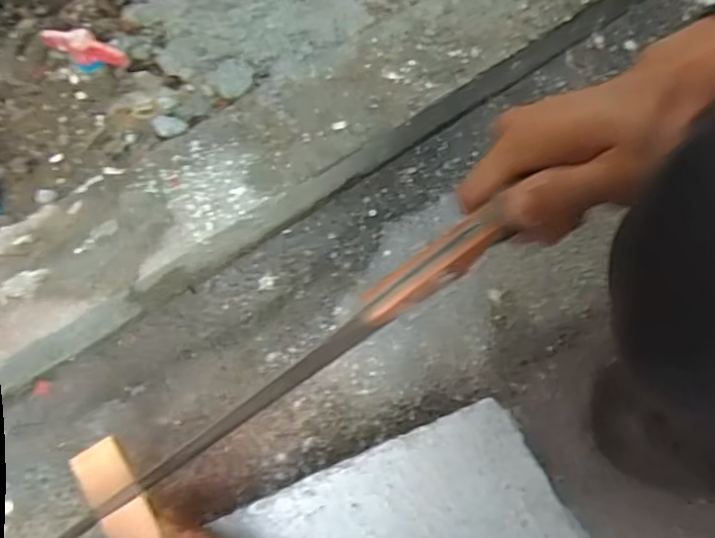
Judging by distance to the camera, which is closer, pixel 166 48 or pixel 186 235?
pixel 186 235

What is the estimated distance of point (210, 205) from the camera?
1.554 feet

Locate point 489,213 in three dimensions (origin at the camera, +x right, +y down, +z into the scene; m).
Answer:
(0.066, -0.028, 0.314)

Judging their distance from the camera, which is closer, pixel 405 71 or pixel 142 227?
pixel 142 227

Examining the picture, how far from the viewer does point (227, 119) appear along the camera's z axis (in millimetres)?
506

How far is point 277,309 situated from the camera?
1.675 feet

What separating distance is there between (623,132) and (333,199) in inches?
10.72

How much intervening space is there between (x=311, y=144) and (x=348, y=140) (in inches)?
1.17

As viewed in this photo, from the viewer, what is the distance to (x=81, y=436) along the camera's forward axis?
0.463m

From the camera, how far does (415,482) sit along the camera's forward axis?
0.375 m

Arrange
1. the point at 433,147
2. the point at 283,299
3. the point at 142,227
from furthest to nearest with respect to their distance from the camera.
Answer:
the point at 433,147 → the point at 283,299 → the point at 142,227

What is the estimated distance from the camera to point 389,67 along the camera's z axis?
53.4 centimetres

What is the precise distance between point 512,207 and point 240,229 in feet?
0.799

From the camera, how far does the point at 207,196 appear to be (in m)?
0.478

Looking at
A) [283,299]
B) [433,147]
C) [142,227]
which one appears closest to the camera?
[142,227]

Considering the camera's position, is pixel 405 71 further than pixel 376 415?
Yes

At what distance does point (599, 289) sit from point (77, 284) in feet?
1.355

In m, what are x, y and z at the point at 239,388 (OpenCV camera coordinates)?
(-0.091, 0.092, 0.486)

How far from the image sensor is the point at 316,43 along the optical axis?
1.776ft

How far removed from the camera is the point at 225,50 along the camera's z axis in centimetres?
53.8

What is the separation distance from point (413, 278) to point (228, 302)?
236 millimetres

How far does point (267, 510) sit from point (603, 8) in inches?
22.02

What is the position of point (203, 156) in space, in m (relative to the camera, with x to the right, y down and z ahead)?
(-0.120, -0.088, 0.492)
